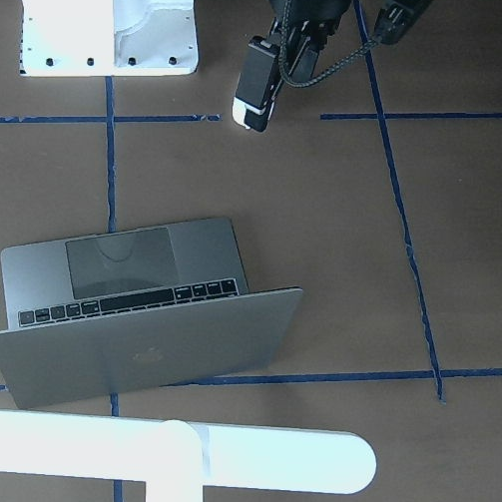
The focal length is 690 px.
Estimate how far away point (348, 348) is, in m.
0.87
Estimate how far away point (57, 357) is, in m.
0.69
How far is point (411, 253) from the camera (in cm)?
92.9
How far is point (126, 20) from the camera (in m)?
1.02
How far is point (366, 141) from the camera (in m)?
1.01
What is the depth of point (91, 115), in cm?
100.4
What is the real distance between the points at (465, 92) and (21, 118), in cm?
67.2
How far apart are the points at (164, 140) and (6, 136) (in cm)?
22.4
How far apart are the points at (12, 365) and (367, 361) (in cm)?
44.0
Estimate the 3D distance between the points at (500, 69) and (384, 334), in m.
0.51
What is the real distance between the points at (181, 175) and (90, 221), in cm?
14.6
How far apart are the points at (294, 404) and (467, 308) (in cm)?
26.9
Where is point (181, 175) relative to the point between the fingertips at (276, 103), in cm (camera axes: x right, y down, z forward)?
-8.5, 1.7, 29.0
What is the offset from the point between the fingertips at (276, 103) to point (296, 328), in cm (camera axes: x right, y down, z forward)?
5.9, 22.9, 20.3
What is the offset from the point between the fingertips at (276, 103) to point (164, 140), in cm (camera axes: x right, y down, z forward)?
-10.9, -3.7, 31.3
